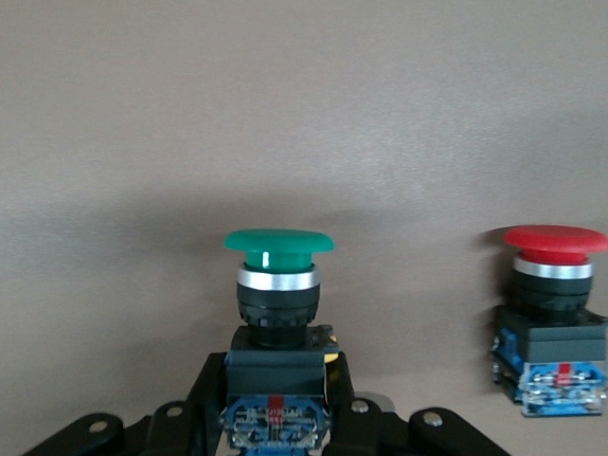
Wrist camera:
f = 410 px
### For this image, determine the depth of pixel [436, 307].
Pixel [436, 307] sits about 19.0cm away.

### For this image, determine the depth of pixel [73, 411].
Pixel [73, 411] sits about 19.4cm away.

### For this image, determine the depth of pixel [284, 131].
Pixel [284, 131] sits about 18.1cm away.

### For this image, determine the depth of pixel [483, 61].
Pixel [483, 61] sits about 17.9cm away.

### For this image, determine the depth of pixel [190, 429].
Pixel [190, 429] sits about 10.8cm away.

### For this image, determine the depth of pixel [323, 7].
Pixel [323, 7] sits about 17.6cm away.

